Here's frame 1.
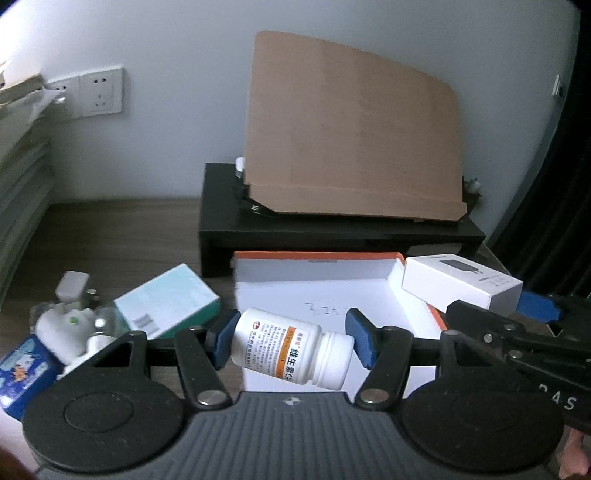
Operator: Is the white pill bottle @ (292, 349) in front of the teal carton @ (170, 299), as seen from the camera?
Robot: yes
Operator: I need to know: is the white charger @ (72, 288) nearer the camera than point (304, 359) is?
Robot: no
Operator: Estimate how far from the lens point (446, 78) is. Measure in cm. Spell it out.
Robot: forty-two centimetres
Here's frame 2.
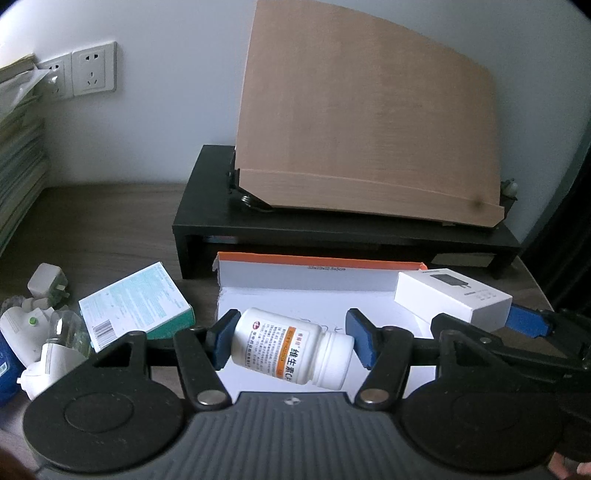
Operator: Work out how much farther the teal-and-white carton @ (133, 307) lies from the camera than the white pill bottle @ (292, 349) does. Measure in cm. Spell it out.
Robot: ten centimetres
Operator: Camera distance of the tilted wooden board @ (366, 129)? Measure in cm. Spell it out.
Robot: twenty-eight centimetres
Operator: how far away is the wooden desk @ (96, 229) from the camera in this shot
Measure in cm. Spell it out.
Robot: thirty-one centimetres
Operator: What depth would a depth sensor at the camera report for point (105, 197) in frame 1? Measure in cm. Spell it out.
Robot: forty-three centimetres
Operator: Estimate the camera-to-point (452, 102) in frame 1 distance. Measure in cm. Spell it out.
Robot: forty centimetres
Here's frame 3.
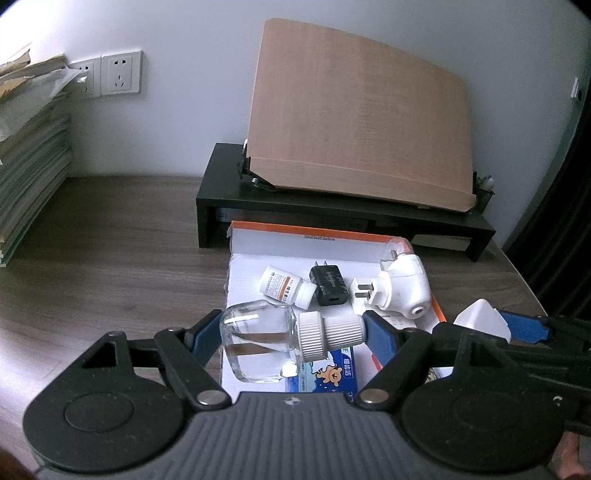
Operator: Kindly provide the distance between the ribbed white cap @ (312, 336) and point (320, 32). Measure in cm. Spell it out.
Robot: forty-two centimetres
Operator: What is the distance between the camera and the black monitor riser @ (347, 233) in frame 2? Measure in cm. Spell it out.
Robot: twenty-six centimetres
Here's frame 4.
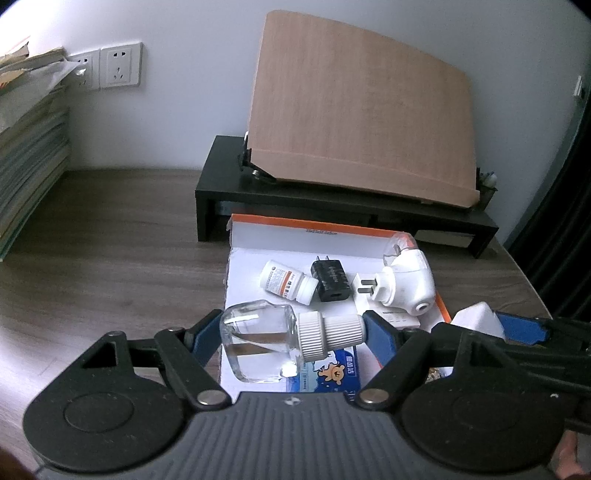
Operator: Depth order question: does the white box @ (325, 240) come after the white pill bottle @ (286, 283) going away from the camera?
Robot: yes
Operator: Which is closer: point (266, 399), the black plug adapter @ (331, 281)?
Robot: point (266, 399)
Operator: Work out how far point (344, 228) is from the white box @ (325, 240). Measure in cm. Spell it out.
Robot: three centimetres
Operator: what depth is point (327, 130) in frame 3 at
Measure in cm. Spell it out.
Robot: thirty-five centimetres
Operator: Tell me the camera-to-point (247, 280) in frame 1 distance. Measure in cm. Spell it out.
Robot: thirty-three centimetres
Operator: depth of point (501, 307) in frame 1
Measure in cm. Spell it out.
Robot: thirteen centimetres
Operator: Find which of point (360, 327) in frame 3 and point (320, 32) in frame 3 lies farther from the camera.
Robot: point (320, 32) in frame 3
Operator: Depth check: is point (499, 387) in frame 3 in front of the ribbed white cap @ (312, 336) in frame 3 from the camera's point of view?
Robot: yes
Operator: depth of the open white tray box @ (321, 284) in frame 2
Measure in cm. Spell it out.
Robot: twenty-nine centimetres
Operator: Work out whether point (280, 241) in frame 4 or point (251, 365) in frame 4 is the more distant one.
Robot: point (280, 241) in frame 4
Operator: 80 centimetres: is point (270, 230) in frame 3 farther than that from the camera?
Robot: no
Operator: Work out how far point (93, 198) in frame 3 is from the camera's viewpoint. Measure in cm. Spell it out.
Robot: thirty-eight centimetres
